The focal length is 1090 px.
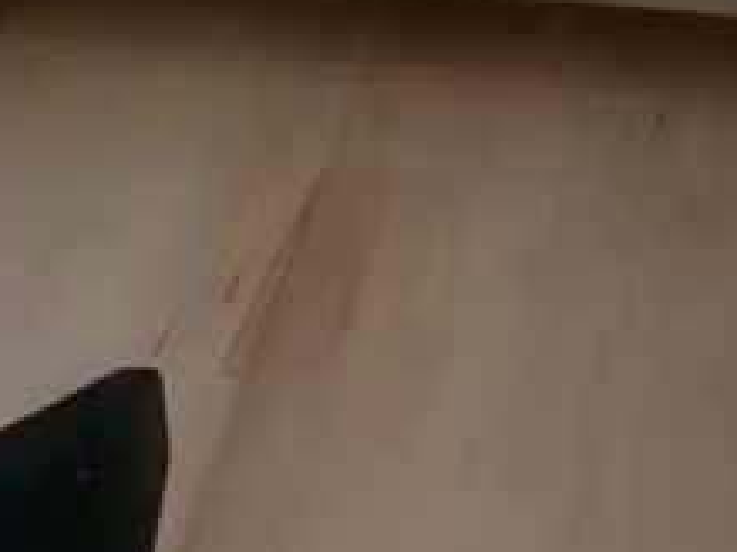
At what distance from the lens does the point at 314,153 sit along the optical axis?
291 millimetres

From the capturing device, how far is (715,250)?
26.7 cm

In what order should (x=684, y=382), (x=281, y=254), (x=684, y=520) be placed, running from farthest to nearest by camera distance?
1. (x=281, y=254)
2. (x=684, y=382)
3. (x=684, y=520)

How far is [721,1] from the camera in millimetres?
279

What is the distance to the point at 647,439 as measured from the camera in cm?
23.1

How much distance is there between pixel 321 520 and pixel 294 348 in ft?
0.14

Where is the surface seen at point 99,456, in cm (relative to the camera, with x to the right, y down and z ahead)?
(-2.2, 1.5, 9.1)

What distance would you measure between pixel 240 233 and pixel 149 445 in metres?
0.17

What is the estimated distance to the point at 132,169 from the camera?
0.29 meters

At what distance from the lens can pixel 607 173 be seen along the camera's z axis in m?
0.29

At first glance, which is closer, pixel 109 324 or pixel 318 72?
pixel 109 324

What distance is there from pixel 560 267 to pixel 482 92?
6.9 centimetres

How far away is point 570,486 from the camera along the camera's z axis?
8.80 inches

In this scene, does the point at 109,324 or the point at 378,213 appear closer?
the point at 109,324

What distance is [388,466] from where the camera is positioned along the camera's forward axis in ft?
0.74

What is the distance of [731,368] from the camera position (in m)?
0.24

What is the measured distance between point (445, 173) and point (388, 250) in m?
0.03

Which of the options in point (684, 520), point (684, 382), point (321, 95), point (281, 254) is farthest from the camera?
point (321, 95)

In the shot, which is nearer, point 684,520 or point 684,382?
point 684,520

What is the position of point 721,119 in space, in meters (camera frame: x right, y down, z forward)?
(0.101, -0.044, 0.301)

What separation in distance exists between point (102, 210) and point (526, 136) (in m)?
0.11

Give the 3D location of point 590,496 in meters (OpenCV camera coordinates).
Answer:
(0.046, 0.045, 0.222)

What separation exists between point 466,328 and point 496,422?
0.03 metres
